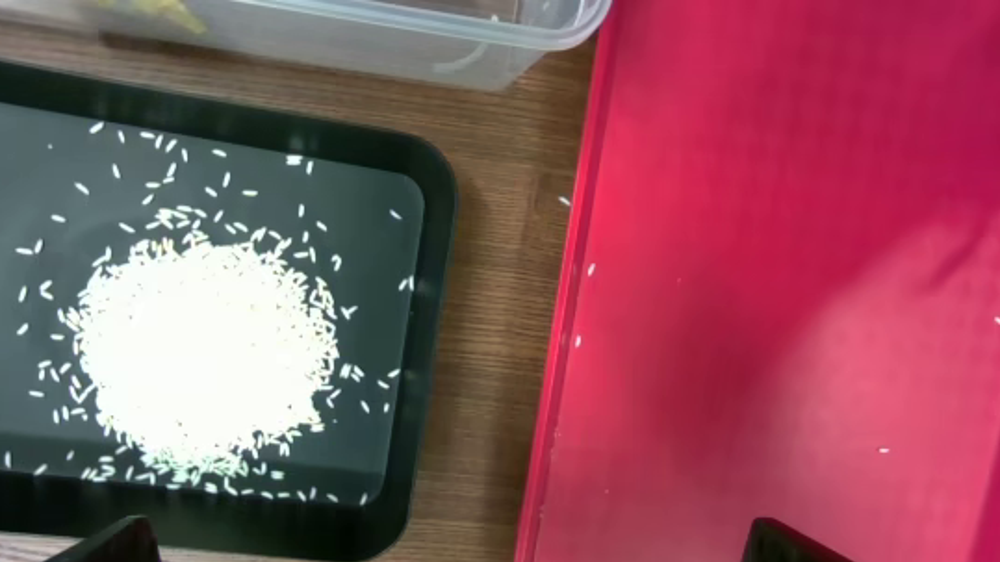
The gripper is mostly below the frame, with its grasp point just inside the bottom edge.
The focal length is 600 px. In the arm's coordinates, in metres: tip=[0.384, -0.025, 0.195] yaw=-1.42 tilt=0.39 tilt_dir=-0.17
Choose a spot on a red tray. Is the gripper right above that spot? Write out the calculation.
Red tray: pixel (798, 362)
Spot straight below the gripper: (399, 367)
Error right in the image: about 0.216 m
Error up in the image: about -0.001 m
Image right, in the arm's axes = (cos(yaw), sin(yaw)) = (cos(-1.42), sin(-1.42)) = (0.150, -0.989)
Image up, in the arm's axes = (-sin(yaw), cos(yaw)) = (0.989, 0.150)
Move = error right * image right + error up * image up = 0.216 * (0.150, -0.989) + (-0.001) * (0.989, 0.150) = (0.031, -0.214) m
Goal = tip + move = (0.384, -0.025) + (0.031, -0.214) = (0.415, -0.239) m
Length of the move = sqrt(0.031^2 + (-0.214)^2) = 0.216 m
Lined up (within 0.02 m)? 0.216 >= 0.02, so no
